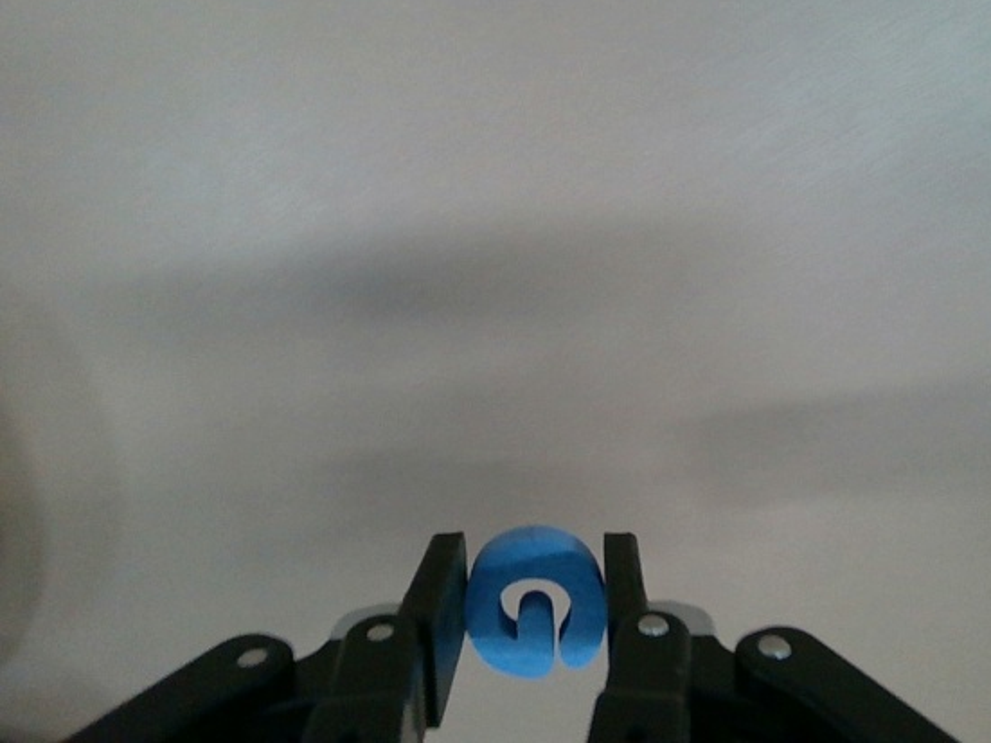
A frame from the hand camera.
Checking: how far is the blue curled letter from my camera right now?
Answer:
Roughly 0.142 metres from the viewpoint.
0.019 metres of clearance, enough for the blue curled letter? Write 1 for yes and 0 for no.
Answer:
0
